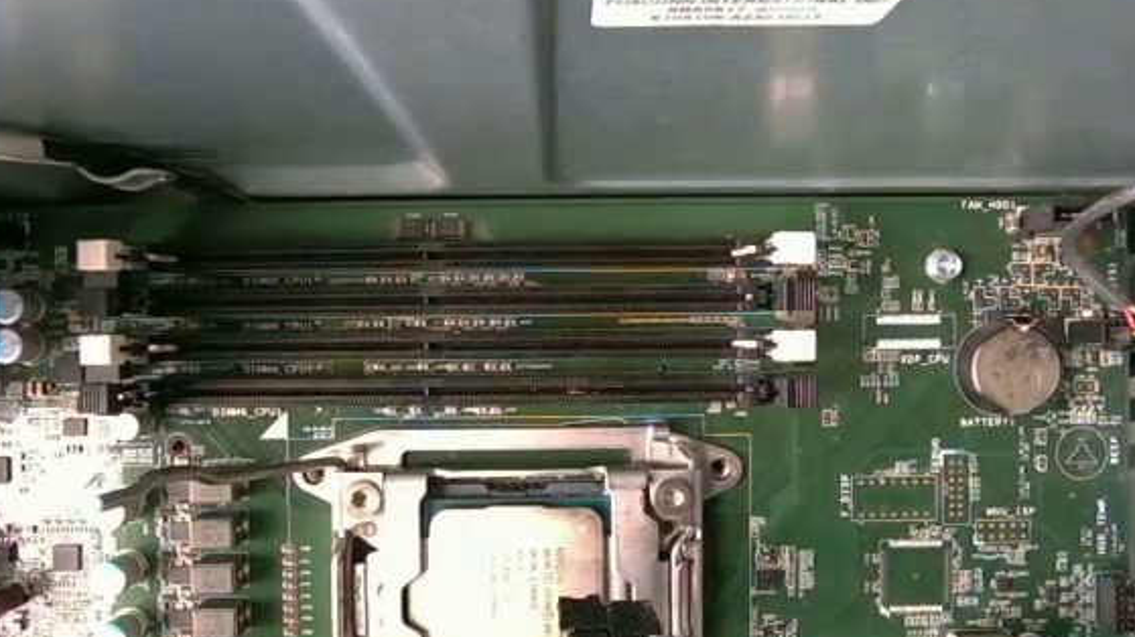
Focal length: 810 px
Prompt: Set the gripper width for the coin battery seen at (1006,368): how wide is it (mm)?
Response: About 23 millimetres.

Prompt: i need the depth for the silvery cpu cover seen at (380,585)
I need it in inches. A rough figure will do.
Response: About 7 inches.

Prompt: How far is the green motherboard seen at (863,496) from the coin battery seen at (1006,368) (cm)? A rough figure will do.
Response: About 4 centimetres.

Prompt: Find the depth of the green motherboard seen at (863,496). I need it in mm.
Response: About 186 millimetres.

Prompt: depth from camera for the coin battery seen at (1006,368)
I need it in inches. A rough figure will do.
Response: About 7 inches.

